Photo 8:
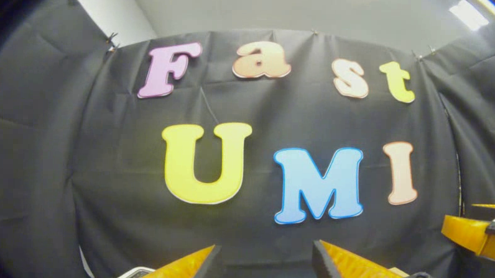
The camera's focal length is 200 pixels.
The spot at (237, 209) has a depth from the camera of 685 millimetres.
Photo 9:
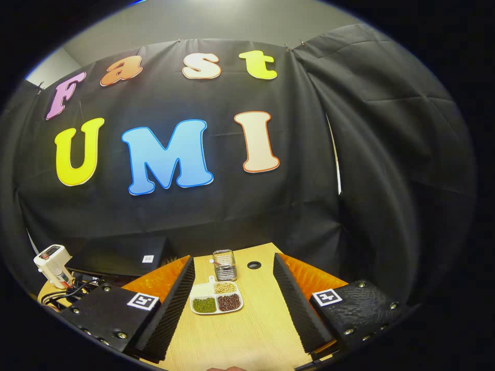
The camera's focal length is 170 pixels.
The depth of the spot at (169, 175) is 551 millimetres.
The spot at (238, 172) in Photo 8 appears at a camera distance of 699 millimetres.
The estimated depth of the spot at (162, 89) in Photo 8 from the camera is 832 millimetres.
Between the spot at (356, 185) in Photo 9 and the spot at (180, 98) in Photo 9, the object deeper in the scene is the spot at (356, 185) in Photo 9.
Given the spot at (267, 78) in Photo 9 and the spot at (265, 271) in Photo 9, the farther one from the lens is the spot at (267, 78) in Photo 9.
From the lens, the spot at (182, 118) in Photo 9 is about 542 millimetres away.
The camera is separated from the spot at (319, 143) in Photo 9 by 692 millimetres.
